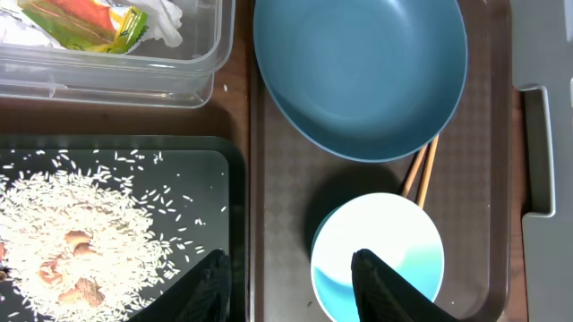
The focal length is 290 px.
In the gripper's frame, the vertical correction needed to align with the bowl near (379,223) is 107mm down.
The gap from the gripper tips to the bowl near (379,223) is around 211mm.
